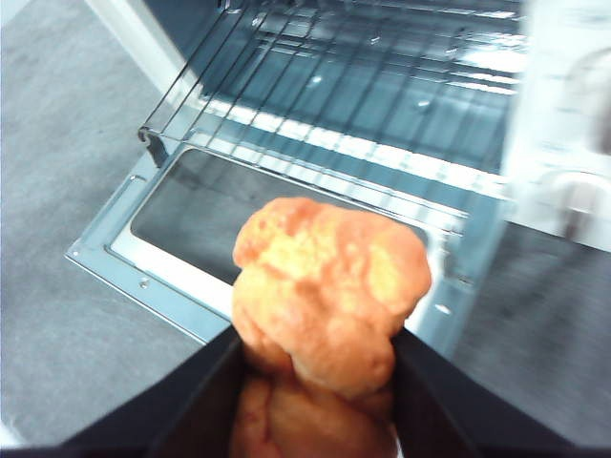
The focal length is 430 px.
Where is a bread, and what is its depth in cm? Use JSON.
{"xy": [331, 281], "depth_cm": 9.6}
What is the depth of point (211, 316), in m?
0.325
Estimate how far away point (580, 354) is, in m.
0.249
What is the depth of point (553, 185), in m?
0.221
